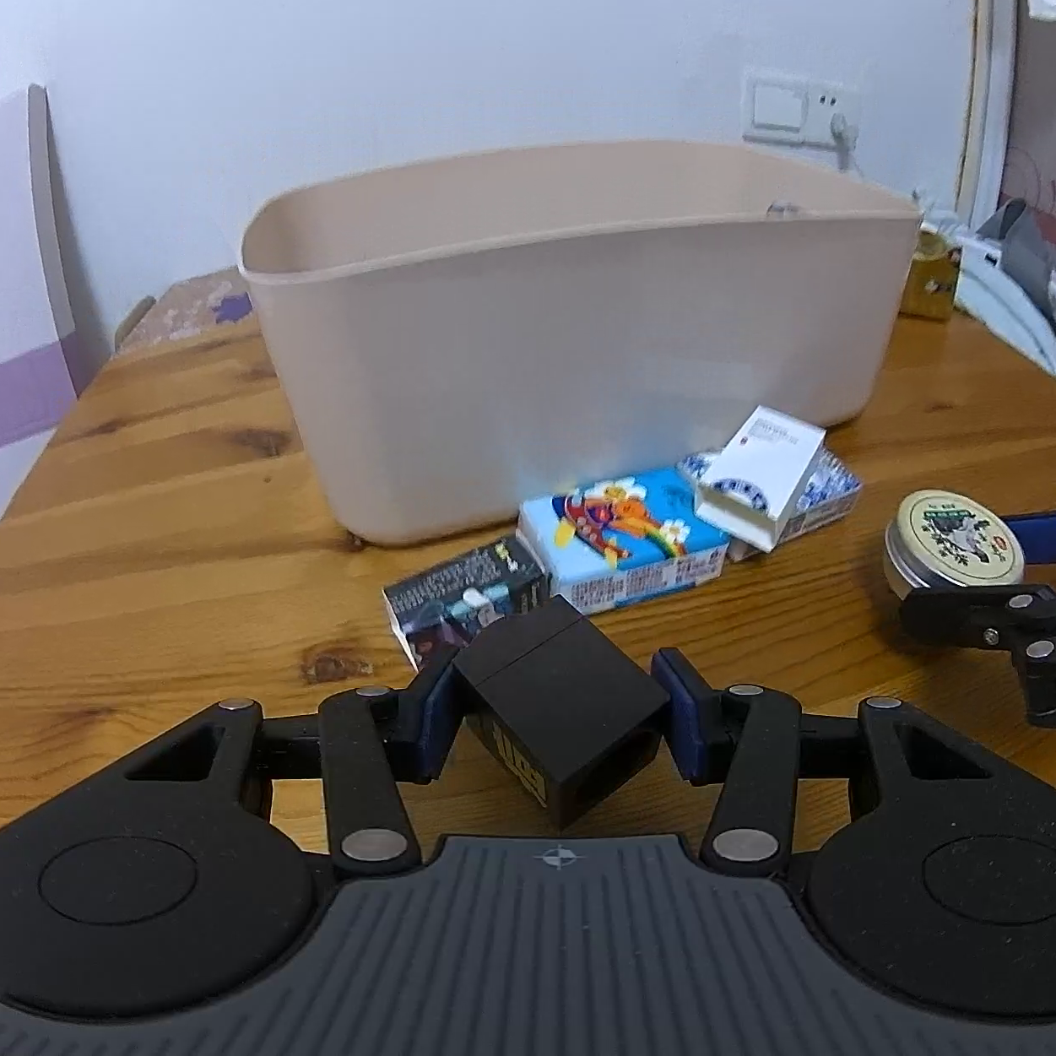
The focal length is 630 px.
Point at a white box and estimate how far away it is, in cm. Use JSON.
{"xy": [766, 483], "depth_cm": 21.2}
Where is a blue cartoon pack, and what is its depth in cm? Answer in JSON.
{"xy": [621, 542], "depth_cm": 21.1}
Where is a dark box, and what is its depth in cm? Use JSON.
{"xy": [463, 603], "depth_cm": 19.2}
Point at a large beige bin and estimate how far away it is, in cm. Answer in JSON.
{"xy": [580, 322], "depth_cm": 19.1}
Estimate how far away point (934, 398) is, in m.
0.327
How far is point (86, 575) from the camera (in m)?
0.237
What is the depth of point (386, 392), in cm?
18.7
